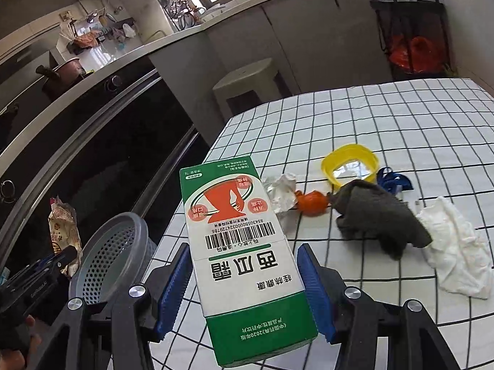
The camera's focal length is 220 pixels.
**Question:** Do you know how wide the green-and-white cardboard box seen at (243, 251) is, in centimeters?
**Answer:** 4.9 centimeters, roughly.

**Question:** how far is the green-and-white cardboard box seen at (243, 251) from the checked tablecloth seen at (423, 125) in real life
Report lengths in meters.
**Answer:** Straight line: 0.352 meters.

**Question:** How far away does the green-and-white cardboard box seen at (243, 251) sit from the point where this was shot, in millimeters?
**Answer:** The green-and-white cardboard box seen at (243, 251) sits about 107 millimeters away.

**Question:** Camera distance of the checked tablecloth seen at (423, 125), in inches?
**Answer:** Roughly 10.0 inches.

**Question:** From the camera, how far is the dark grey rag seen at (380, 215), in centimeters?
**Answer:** About 15.0 centimeters.

